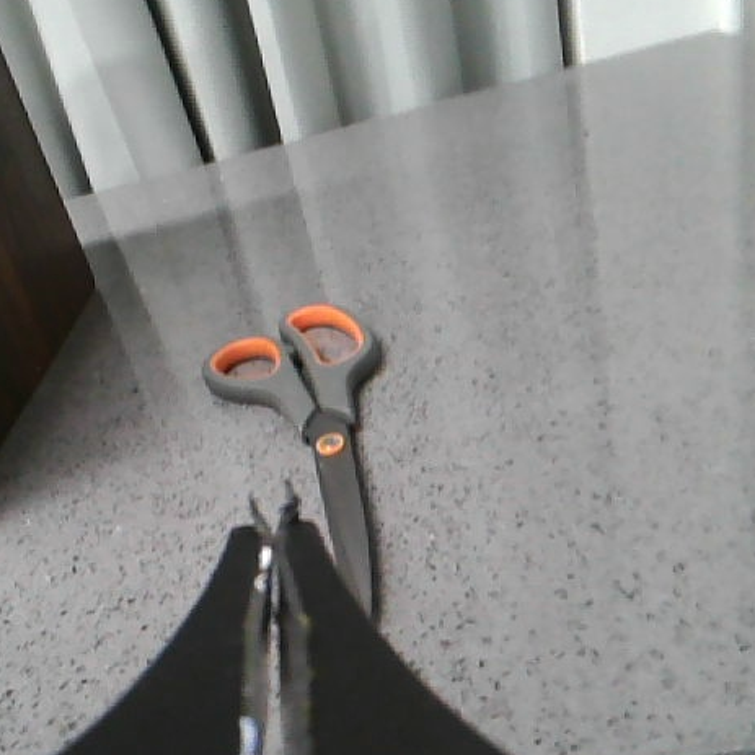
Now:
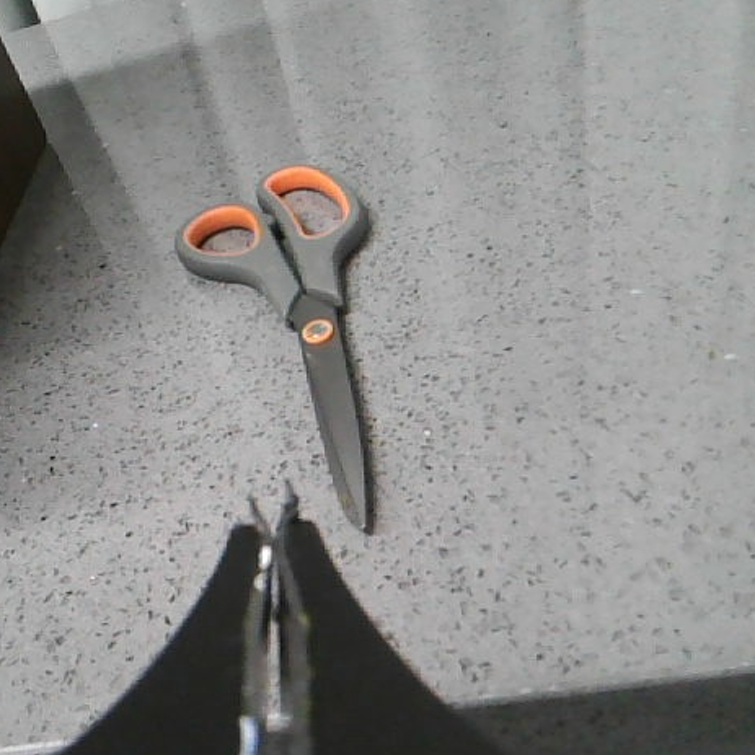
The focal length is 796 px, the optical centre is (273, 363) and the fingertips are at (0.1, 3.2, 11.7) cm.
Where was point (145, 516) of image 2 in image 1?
[161, 610]
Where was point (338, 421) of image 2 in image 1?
[347, 523]
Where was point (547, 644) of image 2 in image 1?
[544, 730]
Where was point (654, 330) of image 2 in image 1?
[646, 446]
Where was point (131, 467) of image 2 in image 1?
[149, 566]
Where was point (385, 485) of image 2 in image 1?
[391, 583]
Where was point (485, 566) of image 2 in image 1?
[485, 657]
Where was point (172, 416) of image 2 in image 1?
[191, 521]
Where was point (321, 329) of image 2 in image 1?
[333, 442]
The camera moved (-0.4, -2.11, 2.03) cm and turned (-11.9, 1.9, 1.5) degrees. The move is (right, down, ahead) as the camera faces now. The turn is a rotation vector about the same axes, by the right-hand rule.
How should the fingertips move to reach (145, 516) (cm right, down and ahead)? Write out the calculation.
Same point in image 1: (161, 610)
Lens distortion: small
Without the rotation = (161, 610) rotated by (11.9, -1.9, -1.5) degrees = (143, 441)
Shift in y = 441 - 516 = -75 px
Pixels from centre = 441 - 363 = 78 px
Depth = (focal length * move down - pixels from centre * move ahead) / shift = (796 * (-2.11) - 78 * 2.03) / (-75) = (-1679.56 - 158.34) / (-75) = -1837.9 / (-75) = 24.5 cm
Right of the camera = (x - centre x) * depth / focal length = (145 - 273) * 24.5 / 796 = -3.9 cm
Down from the camera = (y - centre y) * depth / focal length = (516 - 363) * 24.5 / 796 = 4.7 cm
Offset = (right, down, depth) - fingertips = (-3.9, 4.7, 24.5) - (0.1, 3.2, 11.7) = (-4.0, 1.5, 12.8) cm
If I closed now, would that point be between the fingertips? no
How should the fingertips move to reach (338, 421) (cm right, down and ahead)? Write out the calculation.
Same point in image 1: (347, 523)
Lens distortion: small
Without the rotation = (347, 523) rotated by (11.9, -1.9, -1.5) degrees = (321, 354)
Shift in y = 354 - 421 = -67 px
Pixels from centre = 354 - 363 = -9 px
Depth = (focal length * move down - pixels from centre * move ahead) / shift = (796 * (-2.11) - (-9) * 2.03) / (-67) = (-1679.56 - (-18.27)) / (-67) = -1661.29 / (-67) = 24.8 cm
Right of the camera = (x - centre x) * depth / focal length = (338 - 273) * 24.8 / 796 = 2.0 cm
Down from the camera = (y - centre y) * depth / focal length = (421 - 363) * 24.8 / 796 = 1.8 cm
Offset = (right, down, depth) - fingertips = (2.0, 1.8, 24.8) - (0.1, 3.2, 11.7) = (1.9, -1.4, 13.1) cm
If I closed now, would that point be between the fingertips? no
